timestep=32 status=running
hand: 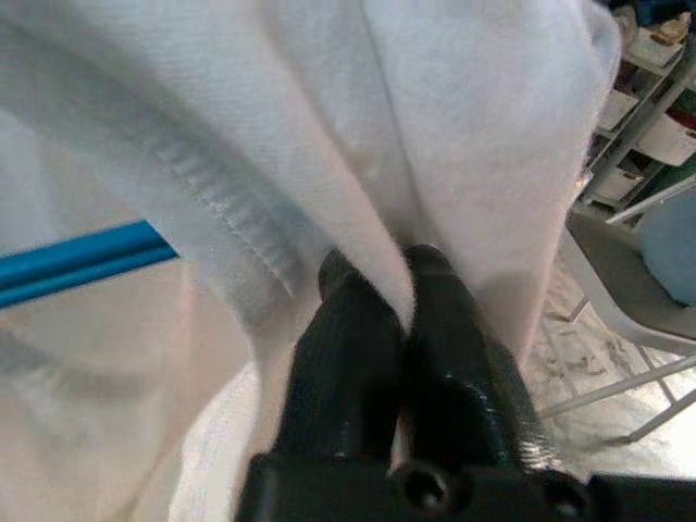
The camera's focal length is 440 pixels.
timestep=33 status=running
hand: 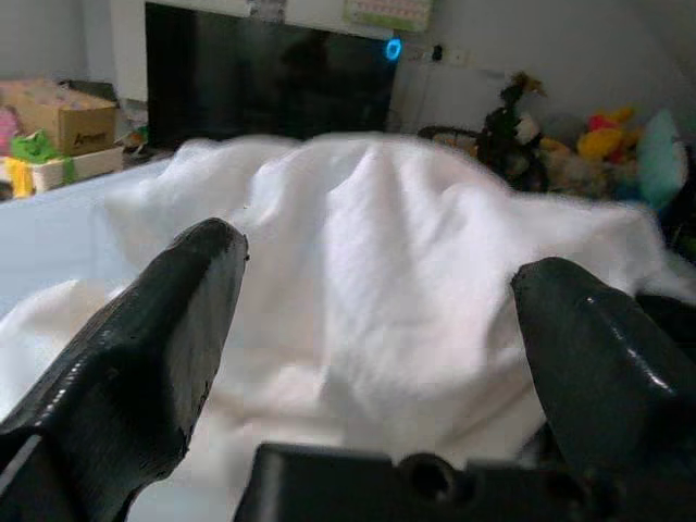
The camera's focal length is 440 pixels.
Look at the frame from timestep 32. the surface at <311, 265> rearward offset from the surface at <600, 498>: 1.0in
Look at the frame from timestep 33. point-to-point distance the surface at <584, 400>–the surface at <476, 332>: 1.1in
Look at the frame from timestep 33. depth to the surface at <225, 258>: 3.5in
